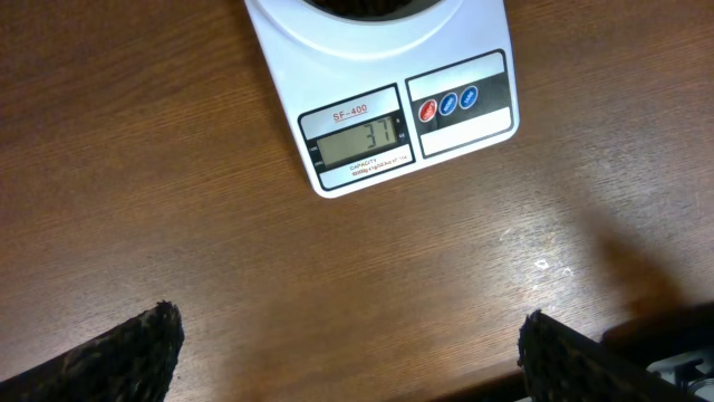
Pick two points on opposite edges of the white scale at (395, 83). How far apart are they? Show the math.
True size ≈ 15.3 cm
Edges: (281, 102), (508, 28)
Size in pixels = √((508 - 281)² + (102 - 28)²) = 239 px
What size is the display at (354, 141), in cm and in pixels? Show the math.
True size ≈ 5.1 cm
Edges: (321, 153), (393, 128)
Size in pixels = √((393 - 321)² + (153 - 128)²) = 76 px
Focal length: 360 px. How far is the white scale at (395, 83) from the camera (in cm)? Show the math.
Depth = focal length · true size / size in pixels = 360 · 15.3 / 239 = 23.0 cm
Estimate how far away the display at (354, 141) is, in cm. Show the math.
Depth = focal length · true size / size in pixels = 360 · 5.1 / 76 = 24.2 cm
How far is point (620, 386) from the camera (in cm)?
6.4
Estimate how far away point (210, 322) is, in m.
0.289
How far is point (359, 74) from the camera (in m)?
0.228
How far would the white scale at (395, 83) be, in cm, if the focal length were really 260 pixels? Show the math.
Depth = focal length · true size / size in pixels = 260 · 15.3 / 239 = 16.6 cm
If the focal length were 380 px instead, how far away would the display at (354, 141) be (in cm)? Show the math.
Depth = focal length · true size / size in pixels = 380 · 5.1 / 76 = 25.5 cm
